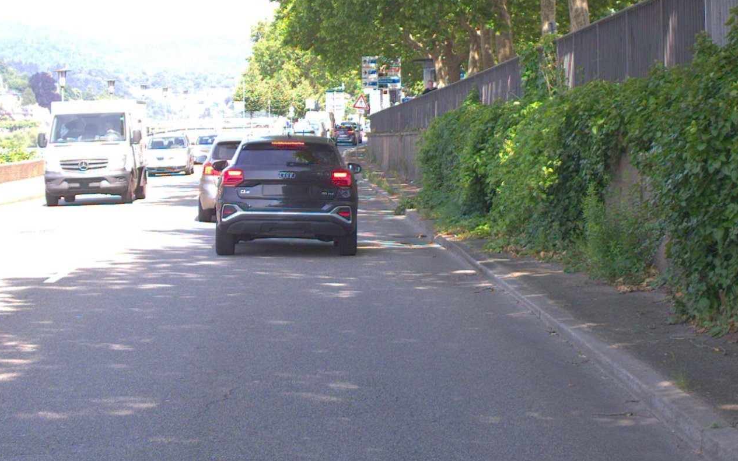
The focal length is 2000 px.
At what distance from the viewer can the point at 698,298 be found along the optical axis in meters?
14.5

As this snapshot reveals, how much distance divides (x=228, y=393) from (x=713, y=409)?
2.94 meters

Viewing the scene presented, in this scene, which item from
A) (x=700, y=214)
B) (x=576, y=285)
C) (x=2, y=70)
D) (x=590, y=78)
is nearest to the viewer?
(x=700, y=214)

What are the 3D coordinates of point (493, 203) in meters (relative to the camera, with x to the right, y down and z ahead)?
(1.80, -0.39, 28.93)

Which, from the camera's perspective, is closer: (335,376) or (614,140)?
(335,376)

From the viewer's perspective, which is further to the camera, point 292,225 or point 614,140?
point 292,225

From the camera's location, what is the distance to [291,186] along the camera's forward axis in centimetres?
2442

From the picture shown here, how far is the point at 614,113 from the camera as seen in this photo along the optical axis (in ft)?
64.4

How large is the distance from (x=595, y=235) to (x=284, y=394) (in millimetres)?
10259

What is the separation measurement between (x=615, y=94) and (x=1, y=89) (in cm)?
4388

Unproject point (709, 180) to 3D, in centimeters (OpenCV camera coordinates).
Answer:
(224, -33, 1322)

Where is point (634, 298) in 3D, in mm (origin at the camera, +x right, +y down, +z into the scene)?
(2212, 566, 16737)

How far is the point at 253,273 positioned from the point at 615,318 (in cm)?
723

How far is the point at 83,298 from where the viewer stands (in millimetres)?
18206

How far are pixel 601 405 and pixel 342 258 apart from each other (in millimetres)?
12909

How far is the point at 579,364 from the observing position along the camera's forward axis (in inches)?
524

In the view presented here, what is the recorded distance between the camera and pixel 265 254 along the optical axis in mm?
24711

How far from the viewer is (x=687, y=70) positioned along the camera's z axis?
16914 mm

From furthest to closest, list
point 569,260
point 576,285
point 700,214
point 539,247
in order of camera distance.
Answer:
point 539,247, point 569,260, point 576,285, point 700,214

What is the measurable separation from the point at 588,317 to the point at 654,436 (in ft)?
16.3

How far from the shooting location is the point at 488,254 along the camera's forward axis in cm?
2333

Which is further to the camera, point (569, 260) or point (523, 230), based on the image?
point (523, 230)

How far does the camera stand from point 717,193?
42.9ft
